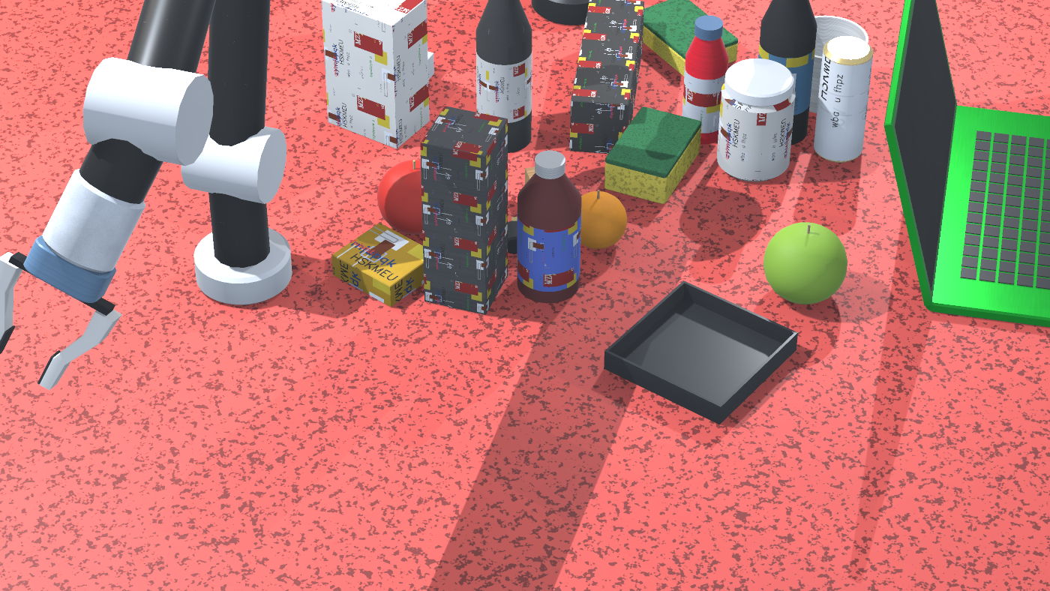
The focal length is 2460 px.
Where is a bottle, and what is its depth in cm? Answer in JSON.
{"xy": [549, 232], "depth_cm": 242.2}
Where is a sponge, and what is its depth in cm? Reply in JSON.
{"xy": [652, 154], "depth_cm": 260.8}
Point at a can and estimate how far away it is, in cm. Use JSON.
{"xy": [843, 99], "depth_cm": 261.2}
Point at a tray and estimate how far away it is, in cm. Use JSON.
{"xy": [700, 352], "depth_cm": 241.6}
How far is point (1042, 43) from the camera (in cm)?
285.4
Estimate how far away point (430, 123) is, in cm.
272.3
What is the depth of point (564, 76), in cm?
279.5
